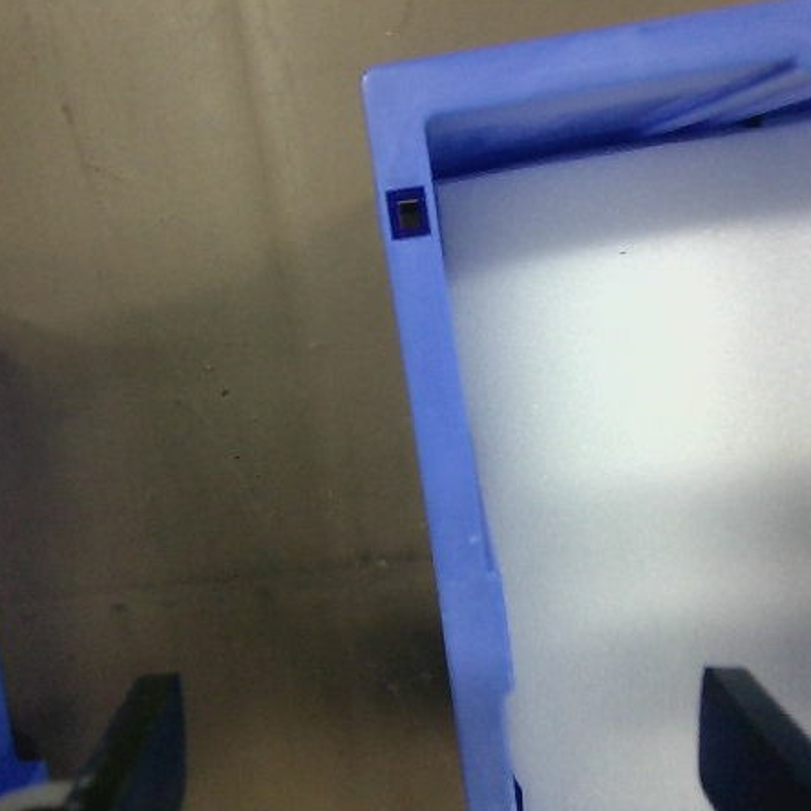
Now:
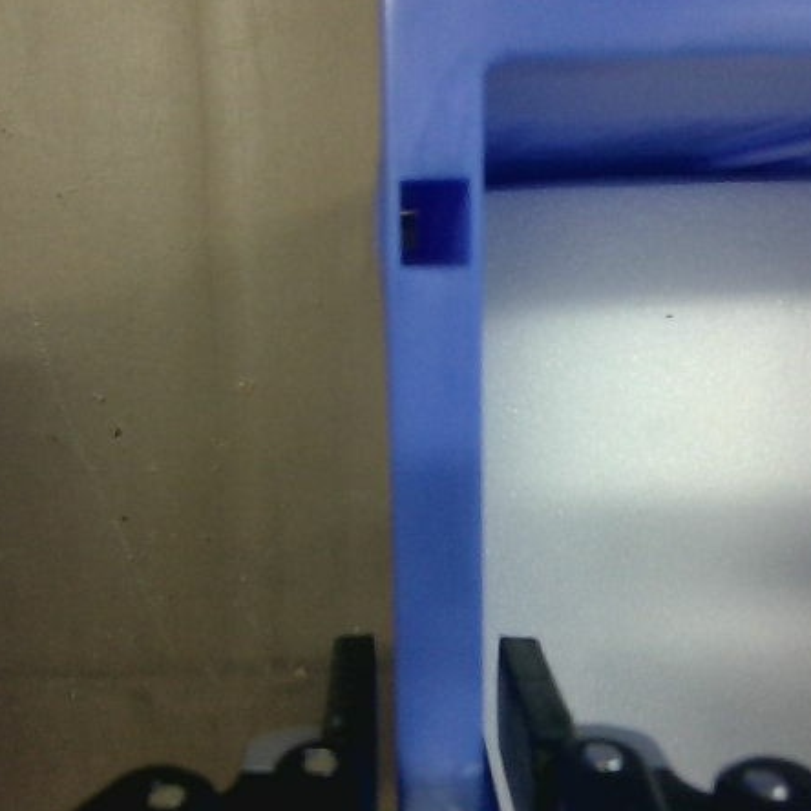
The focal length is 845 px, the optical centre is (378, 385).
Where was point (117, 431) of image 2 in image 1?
[224, 392]
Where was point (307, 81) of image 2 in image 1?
[334, 110]
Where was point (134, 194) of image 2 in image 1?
[216, 212]
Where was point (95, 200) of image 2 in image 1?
[188, 220]
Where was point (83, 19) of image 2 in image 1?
[164, 88]
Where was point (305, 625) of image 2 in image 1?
[382, 525]
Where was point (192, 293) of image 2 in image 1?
[267, 280]
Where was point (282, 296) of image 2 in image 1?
[334, 275]
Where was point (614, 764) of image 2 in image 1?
on the gripper
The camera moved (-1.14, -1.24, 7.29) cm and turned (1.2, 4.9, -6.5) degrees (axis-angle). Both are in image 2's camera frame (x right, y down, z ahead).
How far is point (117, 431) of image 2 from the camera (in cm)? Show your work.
Same point in image 1: (224, 392)
Lens distortion: small
Without the rotation = (224, 392) rotated by (-1.2, -4.9, 6.5) degrees = (147, 388)
Parallax in y = 388 − 431 = -43 px
Pixels from centre = 388 − 385 = 3 px
Depth = (focal length × move down − pixels from centre × move ahead) ÷ parallax = (845 × (-1.24) − 3 × 7.29) ÷ (-43) = (-1047.8 − 21.87) ÷ (-43) = -1069.67 ÷ (-43) = 24.9 cm
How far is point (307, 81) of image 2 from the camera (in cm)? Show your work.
Same point in image 1: (334, 110)
Lens distortion: small
Without the rotation = (334, 110) rotated by (-1.2, -4.9, 6.5) degrees = (292, 120)
Parallax in y = 120 − 81 = 39 px
Pixels from centre = 120 − 385 = -265 px
Depth = (focal length × move down − pixels from centre × move ahead) ÷ parallax = (845 × (-1.24) − (-265) × 7.29) ÷ 39 = (-1047.8 − (-1931.85)) ÷ 39 = 884.05 ÷ 39 = 22.7 cm
